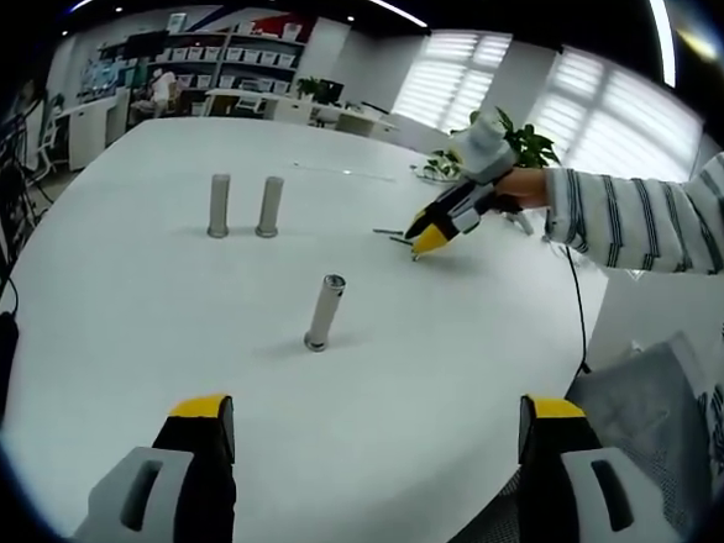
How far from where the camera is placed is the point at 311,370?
0.571 ft

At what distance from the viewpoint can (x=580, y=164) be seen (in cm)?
162.5

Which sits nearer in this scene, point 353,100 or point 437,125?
point 437,125

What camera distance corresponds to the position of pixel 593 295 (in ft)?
2.159

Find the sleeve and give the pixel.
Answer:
[634, 223]

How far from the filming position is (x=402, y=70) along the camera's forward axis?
350.6cm

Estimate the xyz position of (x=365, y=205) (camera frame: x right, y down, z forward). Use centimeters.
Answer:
(0.5, -11.3, 44.1)

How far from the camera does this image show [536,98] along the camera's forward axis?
5.977 feet

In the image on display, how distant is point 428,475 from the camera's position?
13.1cm

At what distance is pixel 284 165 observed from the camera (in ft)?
1.583

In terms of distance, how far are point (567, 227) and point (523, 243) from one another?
504 mm

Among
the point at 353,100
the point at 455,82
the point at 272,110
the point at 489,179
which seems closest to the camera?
the point at 489,179

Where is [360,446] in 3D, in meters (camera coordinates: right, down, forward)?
(-0.002, 0.111, 0.140)

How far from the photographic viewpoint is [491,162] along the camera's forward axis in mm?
257

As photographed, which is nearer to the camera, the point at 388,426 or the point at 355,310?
the point at 388,426

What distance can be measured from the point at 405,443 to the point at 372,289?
156 millimetres

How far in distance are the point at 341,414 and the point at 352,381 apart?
0.092 feet
